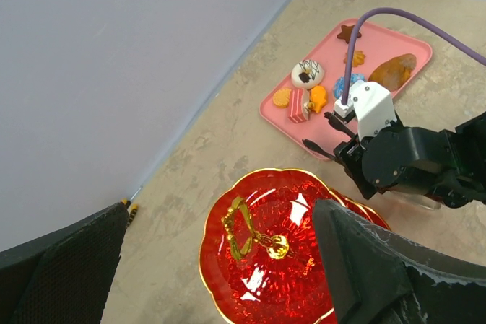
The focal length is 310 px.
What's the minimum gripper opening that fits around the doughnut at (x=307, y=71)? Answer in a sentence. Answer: From the image, the width of the doughnut at (x=307, y=71) is estimated at 6.7 cm.
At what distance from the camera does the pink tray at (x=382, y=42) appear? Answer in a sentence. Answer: The camera is separated from the pink tray at (x=382, y=42) by 63.9 cm.
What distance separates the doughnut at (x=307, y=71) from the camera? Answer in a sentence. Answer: The distance between the camera and the doughnut at (x=307, y=71) comes out to 64.8 cm.
